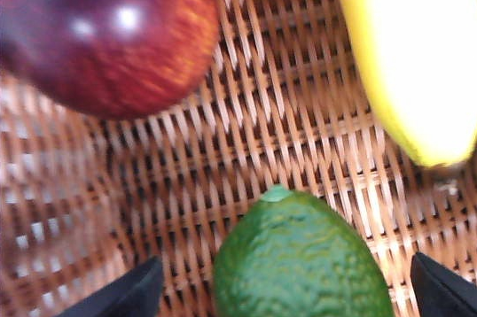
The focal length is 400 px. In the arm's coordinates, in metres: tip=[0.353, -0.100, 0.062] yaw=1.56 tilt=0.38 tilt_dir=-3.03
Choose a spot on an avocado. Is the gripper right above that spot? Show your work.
Avocado: pixel (304, 297)
Where the gripper would land: (291, 266)
Offset right in the image: about 0.004 m
Offset up in the image: about -0.003 m
Image right, in the arm's axes = (cos(yaw), sin(yaw)) = (cos(1.56), sin(1.56)) = (0.011, 1.000)
Image up, in the arm's axes = (-sin(yaw), cos(yaw)) = (-1.000, 0.011)
Move = offset right * image right + offset up * image up = 0.004 * (0.011, 1.000) + (-0.003) * (-1.000, 0.011) = (0.003, 0.004) m
Target = tip + move = (0.353, -0.100) + (0.003, 0.004) = (0.356, -0.096) m
Distance to move = sqrt(0.003^2 + 0.004^2) = 0.005 m
Lined up (within 0.02 m)? 0.005 < 0.02, so yes
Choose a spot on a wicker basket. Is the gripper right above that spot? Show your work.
Wicker basket: pixel (291, 134)
Where the gripper would land: (291, 266)
Offset right in the image: about -0.001 m
Offset up in the image: about 0.045 m
Image right, in the arm's axes = (cos(yaw), sin(yaw)) = (cos(1.56), sin(1.56)) = (0.011, 1.000)
Image up, in the arm's axes = (-sin(yaw), cos(yaw)) = (-1.000, 0.011)
Move = offset right * image right + offset up * image up = -0.001 * (0.011, 1.000) + 0.045 * (-1.000, 0.011) = (-0.045, -0.001) m
Target = tip + move = (0.353, -0.100) + (-0.045, -0.001) = (0.308, -0.101) m
Distance to move = sqrt((-0.045)^2 + (-0.001)^2) = 0.045 m
Lined up (within 0.02 m)? 0.045 >= 0.02, so no
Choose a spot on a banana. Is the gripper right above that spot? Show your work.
Banana: pixel (419, 55)
Where the gripper would land: (291, 266)
Offset right in the image: about 0.038 m
Offset up in the image: about 0.062 m
Image right, in the arm's axes = (cos(yaw), sin(yaw)) = (cos(1.56), sin(1.56)) = (0.011, 1.000)
Image up, in the arm's axes = (-sin(yaw), cos(yaw)) = (-1.000, 0.011)
Move = offset right * image right + offset up * image up = 0.038 * (0.011, 1.000) + 0.062 * (-1.000, 0.011) = (-0.062, 0.039) m
Target = tip + move = (0.353, -0.100) + (-0.062, 0.039) = (0.291, -0.061) m
Distance to move = sqrt((-0.062)^2 + 0.039^2) = 0.073 m
Lined up (within 0.02 m)? 0.073 >= 0.02, so no
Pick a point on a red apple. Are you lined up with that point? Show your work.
Red apple: pixel (105, 31)
Where the gripper would land: (291, 266)
Offset right in the image: about -0.045 m
Offset up in the image: about 0.064 m
Image right, in the arm's axes = (cos(yaw), sin(yaw)) = (cos(1.56), sin(1.56)) = (0.011, 1.000)
Image up, in the arm's axes = (-sin(yaw), cos(yaw)) = (-1.000, 0.011)
Move = offset right * image right + offset up * image up = -0.045 * (0.011, 1.000) + 0.064 * (-1.000, 0.011) = (-0.064, -0.044) m
Target = tip + move = (0.353, -0.100) + (-0.064, -0.044) = (0.289, -0.144) m
Distance to move = sqrt((-0.064)^2 + (-0.044)^2) = 0.078 m
Lined up (within 0.02 m)? 0.078 >= 0.02, so no
